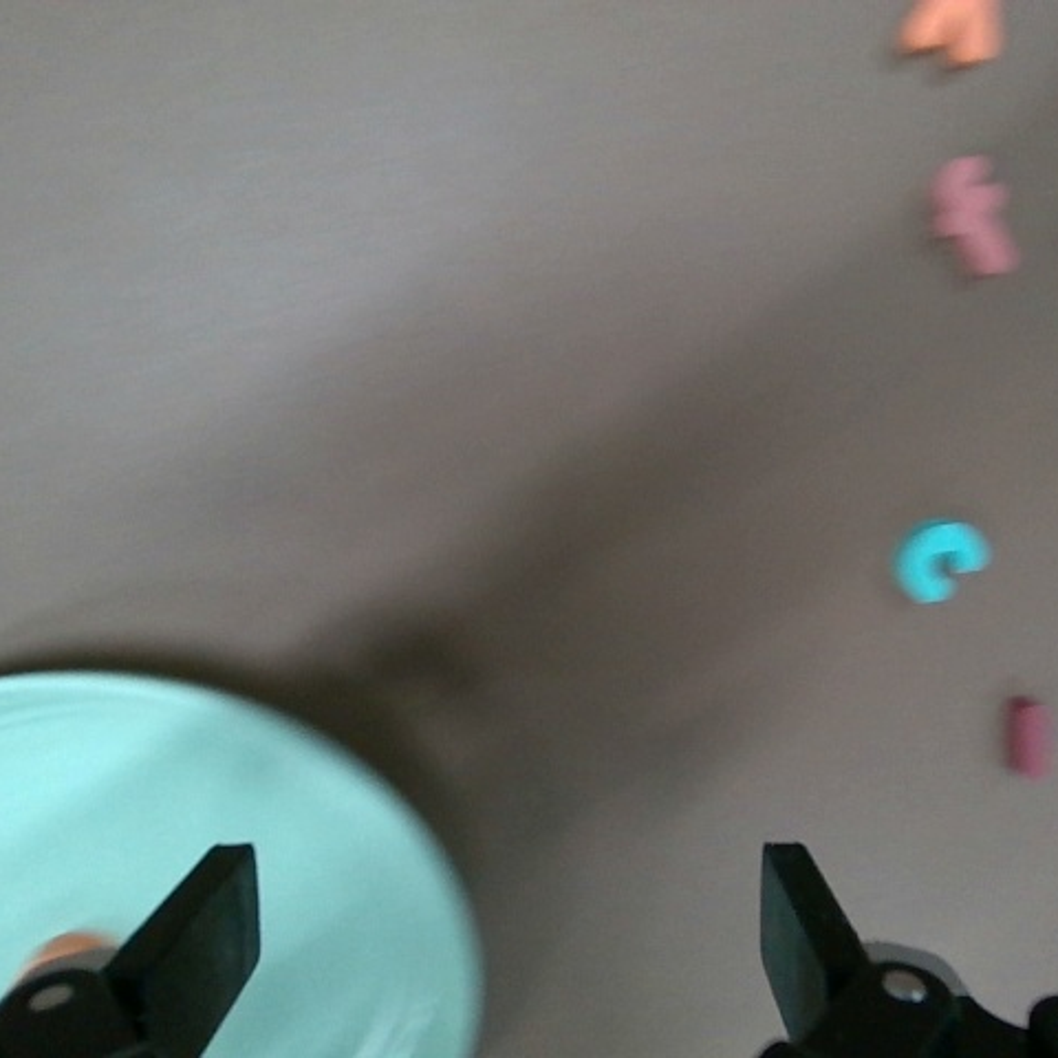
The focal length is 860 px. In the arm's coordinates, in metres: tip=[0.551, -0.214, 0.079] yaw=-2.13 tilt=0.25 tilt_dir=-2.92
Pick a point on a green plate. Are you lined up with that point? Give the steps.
Green plate: pixel (34, 810)
Spot straight below the gripper: (477, 681)
Error right in the image ≈ -0.118 m
Error up in the image ≈ -0.022 m
Image right, in the arm's axes = (cos(yaw), sin(yaw)) = (cos(-2.13), sin(-2.13)) = (-0.531, -0.848)
Image up, in the arm's axes = (-sin(yaw), cos(yaw)) = (0.848, -0.531)
Move = error right * image right + error up * image up = -0.118 * (-0.531, -0.848) + (-0.022) * (0.848, -0.531) = (0.044, 0.112) m
Goal = tip + move = (0.551, -0.214) + (0.044, 0.112) = (0.595, -0.102) m
Distance to move = sqrt(0.044^2 + 0.112^2) = 0.120 m
Lined up (within 0.02 m)? 0.120 >= 0.02, so no
